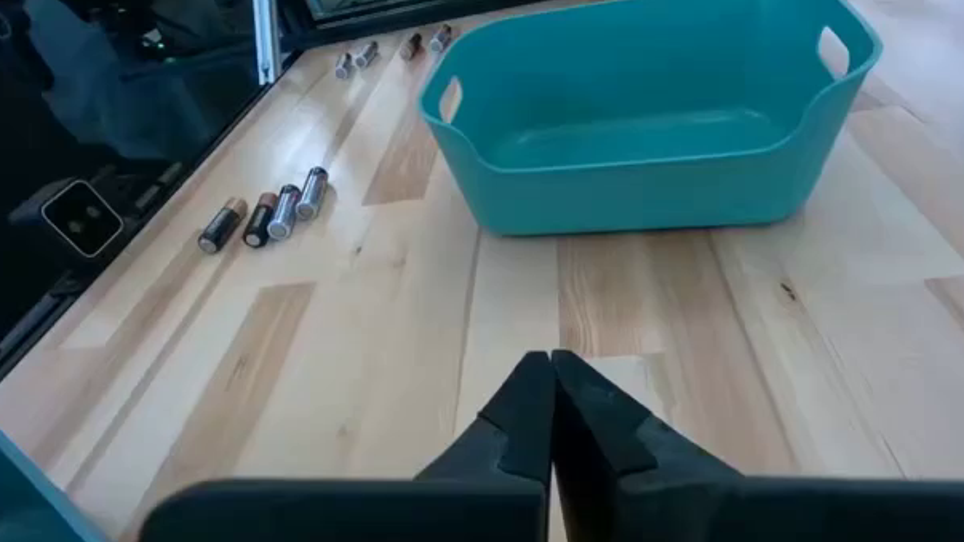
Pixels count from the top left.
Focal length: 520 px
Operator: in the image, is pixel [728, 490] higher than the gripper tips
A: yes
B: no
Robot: B
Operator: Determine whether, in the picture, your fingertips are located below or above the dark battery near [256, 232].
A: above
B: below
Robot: B
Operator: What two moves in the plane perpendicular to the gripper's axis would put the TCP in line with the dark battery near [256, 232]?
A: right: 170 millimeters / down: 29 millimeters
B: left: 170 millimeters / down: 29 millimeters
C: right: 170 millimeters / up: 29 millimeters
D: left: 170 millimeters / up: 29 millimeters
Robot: B
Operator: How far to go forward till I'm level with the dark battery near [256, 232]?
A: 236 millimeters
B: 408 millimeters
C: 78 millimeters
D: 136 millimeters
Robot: A
